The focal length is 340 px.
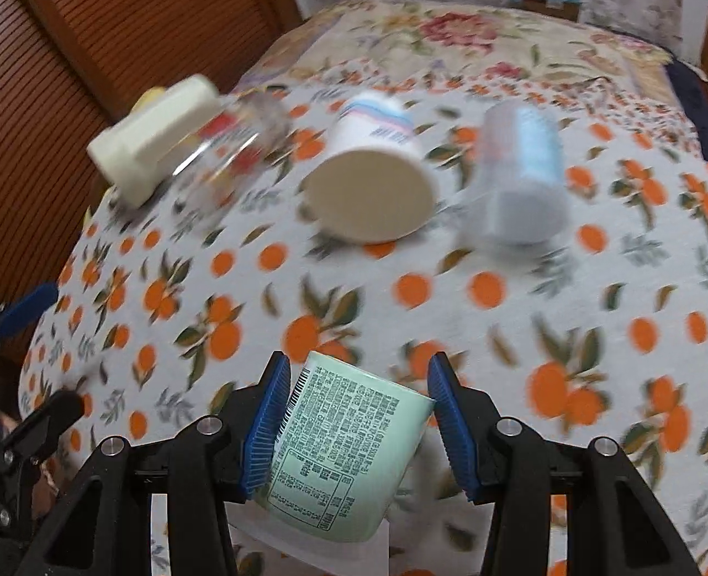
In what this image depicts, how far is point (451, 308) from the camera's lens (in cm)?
17.8

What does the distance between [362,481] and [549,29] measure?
1280mm

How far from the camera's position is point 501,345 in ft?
0.532

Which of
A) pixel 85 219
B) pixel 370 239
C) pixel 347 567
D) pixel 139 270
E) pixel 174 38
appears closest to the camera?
pixel 347 567

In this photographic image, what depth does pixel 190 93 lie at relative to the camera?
0.874 ft

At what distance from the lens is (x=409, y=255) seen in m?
0.199

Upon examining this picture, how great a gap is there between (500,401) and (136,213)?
364 millimetres

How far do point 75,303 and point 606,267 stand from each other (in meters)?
0.459

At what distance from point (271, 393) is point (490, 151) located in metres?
0.157

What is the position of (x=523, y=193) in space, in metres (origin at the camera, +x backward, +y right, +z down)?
(-0.139, 0.078, -0.043)

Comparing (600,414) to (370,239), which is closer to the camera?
(600,414)

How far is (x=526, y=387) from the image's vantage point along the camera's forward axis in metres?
0.149

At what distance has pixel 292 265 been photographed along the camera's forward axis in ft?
0.714

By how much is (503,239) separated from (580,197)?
0.234 ft

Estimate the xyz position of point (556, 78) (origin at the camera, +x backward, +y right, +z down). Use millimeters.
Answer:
(-614, 503, -517)

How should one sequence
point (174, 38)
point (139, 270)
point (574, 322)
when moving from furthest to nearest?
point (174, 38) → point (139, 270) → point (574, 322)

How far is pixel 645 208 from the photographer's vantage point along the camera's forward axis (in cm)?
16.7

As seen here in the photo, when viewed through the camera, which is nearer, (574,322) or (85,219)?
(574,322)

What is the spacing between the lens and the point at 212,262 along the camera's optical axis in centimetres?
23.7

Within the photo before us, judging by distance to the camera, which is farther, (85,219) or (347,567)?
(85,219)

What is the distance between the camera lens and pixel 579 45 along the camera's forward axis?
0.673 metres

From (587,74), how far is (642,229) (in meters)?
0.770

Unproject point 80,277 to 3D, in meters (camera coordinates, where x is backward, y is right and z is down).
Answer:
(-0.288, -0.303, -0.009)
